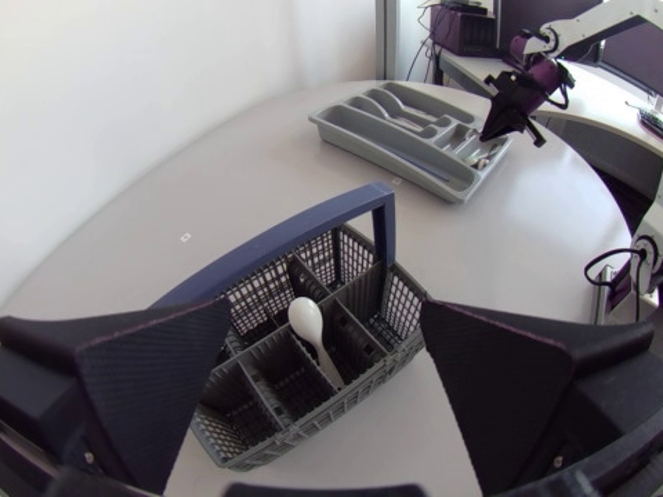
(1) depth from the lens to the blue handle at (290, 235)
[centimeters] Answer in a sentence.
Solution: The distance between the lens and the blue handle at (290, 235) is 18.1 centimeters.
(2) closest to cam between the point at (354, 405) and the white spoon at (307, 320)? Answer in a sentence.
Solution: Between the white spoon at (307, 320) and the point at (354, 405), the nearer to the camera turns out to be the white spoon at (307, 320).
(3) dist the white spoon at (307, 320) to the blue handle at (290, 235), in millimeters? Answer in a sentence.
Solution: The Euclidean distance from the white spoon at (307, 320) to the blue handle at (290, 235) measures 94 millimeters.
